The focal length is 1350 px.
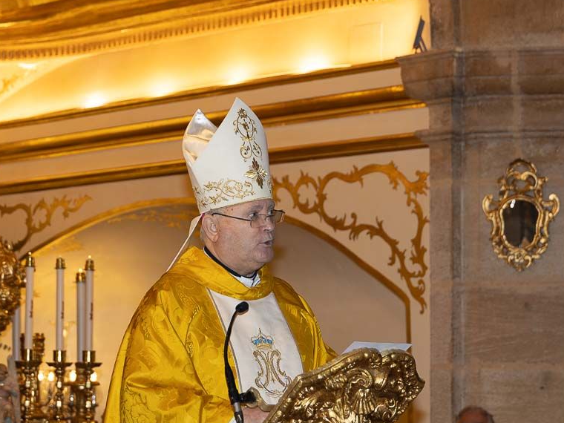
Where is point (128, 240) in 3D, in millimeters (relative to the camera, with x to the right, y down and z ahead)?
(-1008, 187, 8810)

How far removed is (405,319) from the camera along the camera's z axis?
22.3ft

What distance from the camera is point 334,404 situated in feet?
8.96

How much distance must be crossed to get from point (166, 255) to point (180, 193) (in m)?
1.28

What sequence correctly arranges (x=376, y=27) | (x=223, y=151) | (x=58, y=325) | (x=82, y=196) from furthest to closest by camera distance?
(x=82, y=196)
(x=376, y=27)
(x=58, y=325)
(x=223, y=151)

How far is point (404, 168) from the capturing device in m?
6.52

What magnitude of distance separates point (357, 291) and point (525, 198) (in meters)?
1.96

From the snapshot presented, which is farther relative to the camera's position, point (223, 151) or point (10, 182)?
point (10, 182)

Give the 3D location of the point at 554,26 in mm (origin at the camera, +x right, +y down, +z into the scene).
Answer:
(1170, -795, 5840)

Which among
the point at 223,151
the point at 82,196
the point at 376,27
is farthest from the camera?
the point at 82,196

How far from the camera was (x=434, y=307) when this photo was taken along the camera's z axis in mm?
5965

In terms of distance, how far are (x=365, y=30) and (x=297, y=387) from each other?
472cm

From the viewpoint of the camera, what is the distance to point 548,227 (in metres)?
5.83

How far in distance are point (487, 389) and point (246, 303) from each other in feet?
10.5

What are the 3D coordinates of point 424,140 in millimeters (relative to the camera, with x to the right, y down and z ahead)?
(650, -323, 6172)

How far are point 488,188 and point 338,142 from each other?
1160 millimetres

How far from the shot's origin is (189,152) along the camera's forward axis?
360cm

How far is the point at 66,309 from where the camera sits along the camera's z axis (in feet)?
30.8

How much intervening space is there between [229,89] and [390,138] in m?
1.31

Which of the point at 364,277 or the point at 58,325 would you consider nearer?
the point at 58,325

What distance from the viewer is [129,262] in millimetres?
9113

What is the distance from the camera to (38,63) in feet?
30.2
